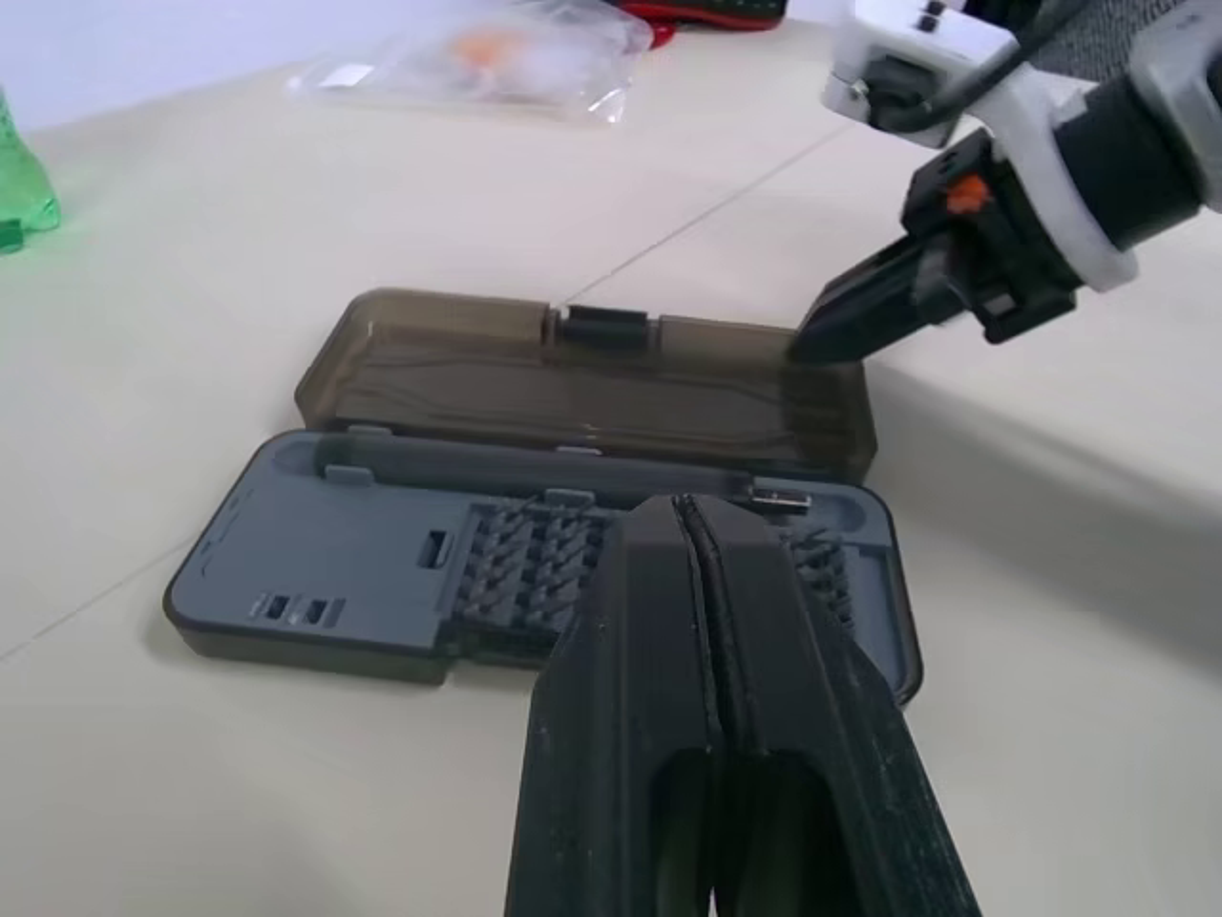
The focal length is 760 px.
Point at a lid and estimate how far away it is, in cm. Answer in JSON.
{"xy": [422, 363], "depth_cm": 29.2}
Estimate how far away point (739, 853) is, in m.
0.061
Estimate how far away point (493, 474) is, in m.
0.235
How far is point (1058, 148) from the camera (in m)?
0.210
